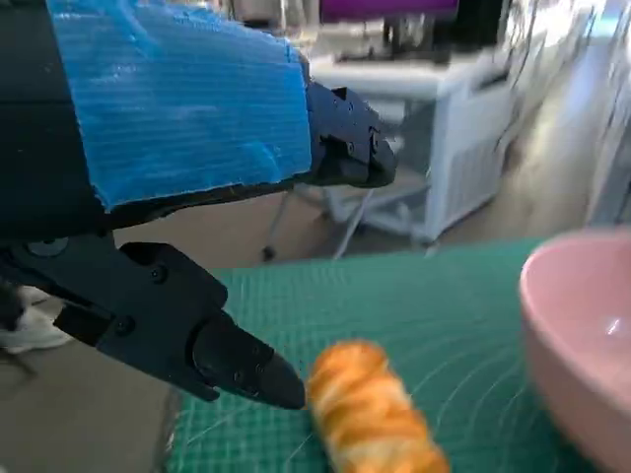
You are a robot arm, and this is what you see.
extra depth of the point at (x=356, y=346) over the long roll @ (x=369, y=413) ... 50mm
